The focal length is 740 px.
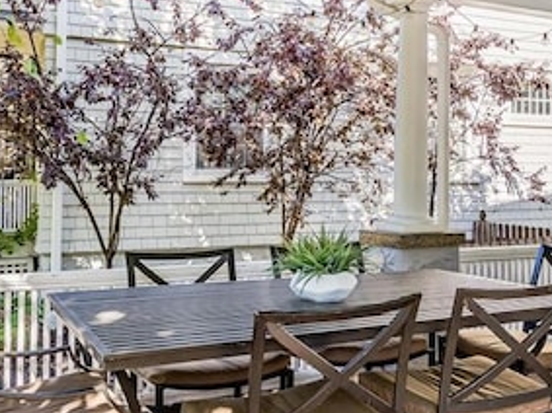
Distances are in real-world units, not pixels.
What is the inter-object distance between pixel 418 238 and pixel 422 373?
5.78ft

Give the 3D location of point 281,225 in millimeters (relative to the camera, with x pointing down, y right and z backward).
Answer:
(183, 68, -7788)

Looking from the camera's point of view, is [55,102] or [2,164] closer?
[55,102]

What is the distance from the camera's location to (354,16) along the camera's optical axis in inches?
284

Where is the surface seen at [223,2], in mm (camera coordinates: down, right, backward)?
(-2049, -525, -7329)

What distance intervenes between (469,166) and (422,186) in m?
3.92

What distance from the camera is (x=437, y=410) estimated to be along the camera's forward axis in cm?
288

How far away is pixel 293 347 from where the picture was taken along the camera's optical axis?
8.02 feet

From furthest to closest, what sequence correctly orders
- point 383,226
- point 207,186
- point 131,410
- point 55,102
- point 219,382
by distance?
point 207,186
point 55,102
point 383,226
point 219,382
point 131,410

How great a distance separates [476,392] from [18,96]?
4.95 metres

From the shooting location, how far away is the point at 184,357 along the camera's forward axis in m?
2.63

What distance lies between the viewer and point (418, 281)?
13.4 ft

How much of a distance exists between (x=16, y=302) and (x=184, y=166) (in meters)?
3.55

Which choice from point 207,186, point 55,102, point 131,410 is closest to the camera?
point 131,410

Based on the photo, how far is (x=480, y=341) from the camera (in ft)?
12.9

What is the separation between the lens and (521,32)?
9.17 meters

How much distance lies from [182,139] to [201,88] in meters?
0.55

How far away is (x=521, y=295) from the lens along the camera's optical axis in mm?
2796

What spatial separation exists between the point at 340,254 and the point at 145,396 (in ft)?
5.57

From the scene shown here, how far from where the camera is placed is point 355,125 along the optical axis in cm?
739

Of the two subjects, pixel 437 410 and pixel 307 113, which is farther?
pixel 307 113

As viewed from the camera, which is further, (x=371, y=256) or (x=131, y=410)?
(x=371, y=256)

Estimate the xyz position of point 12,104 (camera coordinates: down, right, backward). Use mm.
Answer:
(-911, -2308, -6593)
